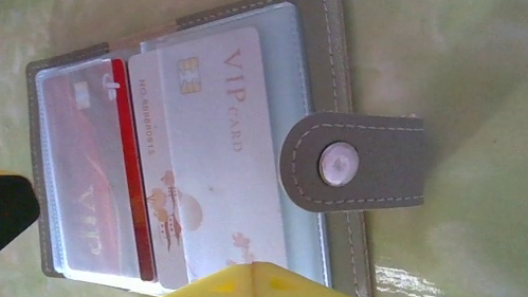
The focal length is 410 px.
Would a small pan to the left move the strap at pixel (369, 160) closer to the edge of the picture?
Answer:
yes
A vertical line starts at the photo's centre and slides sideways. To reach a side edge without ever crossing the strap at pixel (369, 160), which way should it slide, left or right?
Answer:
left
